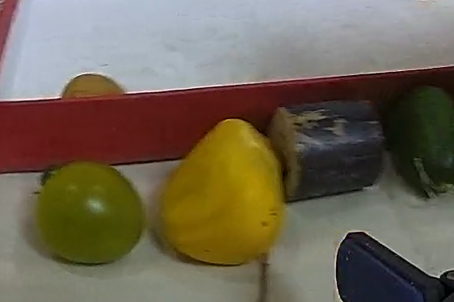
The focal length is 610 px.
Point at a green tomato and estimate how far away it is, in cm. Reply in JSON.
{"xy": [87, 207], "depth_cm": 18.6}
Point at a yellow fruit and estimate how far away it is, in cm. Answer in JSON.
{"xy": [222, 200], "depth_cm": 17.9}
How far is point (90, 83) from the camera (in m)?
0.24
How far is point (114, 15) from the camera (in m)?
0.35
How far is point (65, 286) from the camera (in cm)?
18.8
